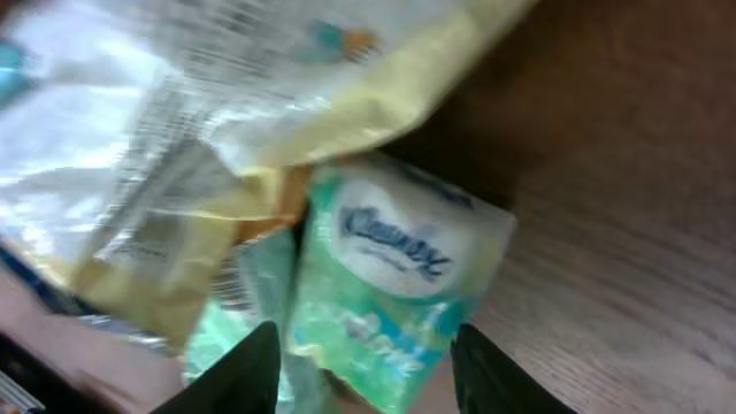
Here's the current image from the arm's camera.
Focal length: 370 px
Moving straight along its axis, the tool tip reaches the level of the crinkly yellow packet @ (380, 115) after 0.6 in.
To center the crinkly yellow packet @ (380, 115) on the tool axis, the gripper moves 0.1 in to the right and 2.1 in up.
